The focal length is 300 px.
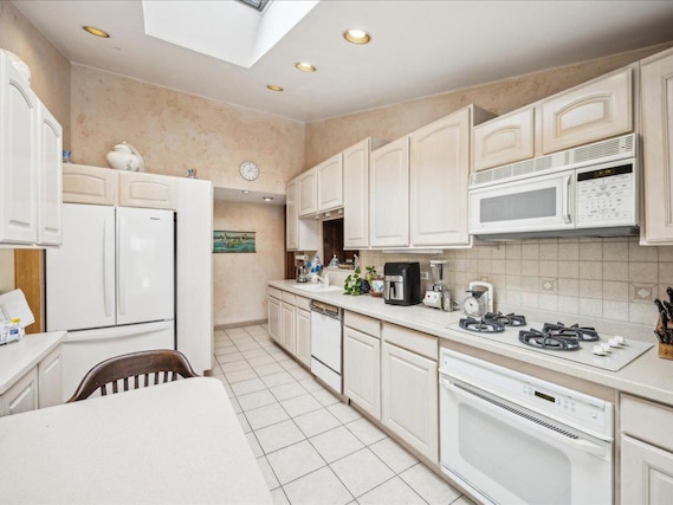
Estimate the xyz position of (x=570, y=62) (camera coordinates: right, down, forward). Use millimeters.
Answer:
(1457, -1182, 1814)

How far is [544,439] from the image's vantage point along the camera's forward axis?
1.28 m

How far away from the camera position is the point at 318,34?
221cm

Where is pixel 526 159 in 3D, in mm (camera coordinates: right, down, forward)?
(1087, -532, 1674)

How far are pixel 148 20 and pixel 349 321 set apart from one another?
299 cm

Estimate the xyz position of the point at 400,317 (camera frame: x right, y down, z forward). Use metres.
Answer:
(0.44, 0.44, 2.04)

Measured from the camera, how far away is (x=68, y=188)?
269cm

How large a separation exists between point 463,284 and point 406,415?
1.06 m

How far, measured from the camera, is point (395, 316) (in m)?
2.08

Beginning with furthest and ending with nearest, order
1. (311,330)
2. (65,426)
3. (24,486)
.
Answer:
(311,330)
(65,426)
(24,486)

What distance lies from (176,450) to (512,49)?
2.65 meters

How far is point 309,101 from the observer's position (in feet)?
11.8

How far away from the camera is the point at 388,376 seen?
214 cm

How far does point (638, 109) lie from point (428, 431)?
1.97 metres

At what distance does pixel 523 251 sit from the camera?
1978 mm

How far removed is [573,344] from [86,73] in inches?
190

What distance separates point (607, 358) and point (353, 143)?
3189 mm

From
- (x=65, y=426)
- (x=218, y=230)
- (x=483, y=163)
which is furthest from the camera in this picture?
(x=218, y=230)

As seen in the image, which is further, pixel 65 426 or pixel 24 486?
pixel 65 426

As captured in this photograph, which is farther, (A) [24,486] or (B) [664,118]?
(B) [664,118]

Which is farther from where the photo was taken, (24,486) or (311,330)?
(311,330)

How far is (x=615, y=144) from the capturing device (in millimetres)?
1332

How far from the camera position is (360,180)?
2965mm
